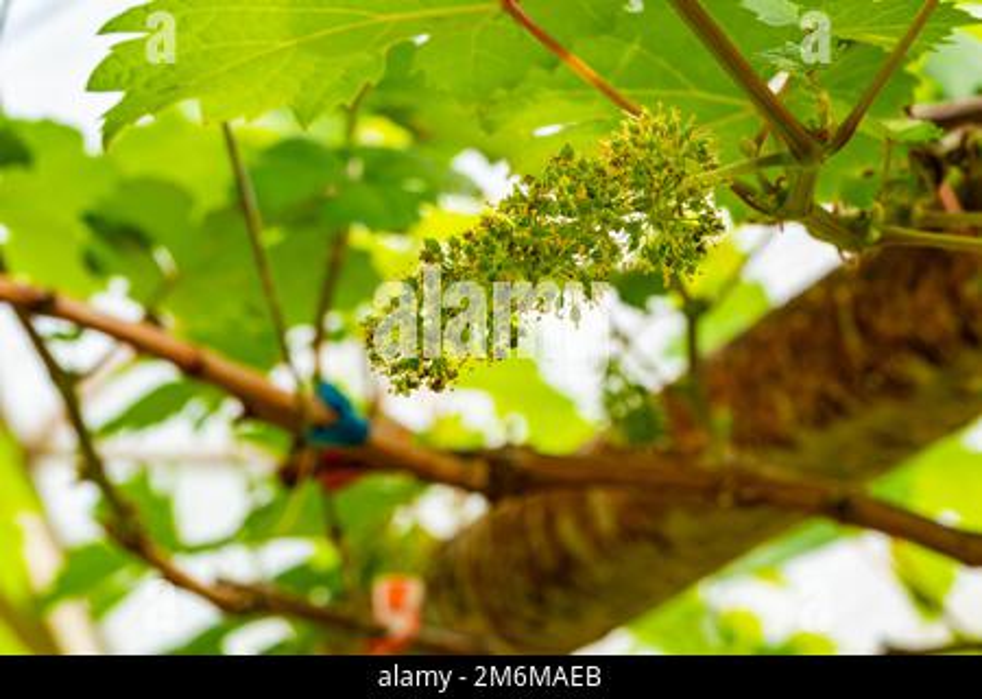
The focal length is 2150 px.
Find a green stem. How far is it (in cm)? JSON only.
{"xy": [258, 247], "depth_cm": 87.3}
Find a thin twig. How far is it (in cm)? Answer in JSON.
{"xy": [180, 577], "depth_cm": 88.1}
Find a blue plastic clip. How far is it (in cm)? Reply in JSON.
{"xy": [343, 424], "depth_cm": 90.6}
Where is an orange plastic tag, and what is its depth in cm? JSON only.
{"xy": [398, 612], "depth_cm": 96.3}
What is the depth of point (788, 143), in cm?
62.3
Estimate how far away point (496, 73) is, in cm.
69.7
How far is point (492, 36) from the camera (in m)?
0.69
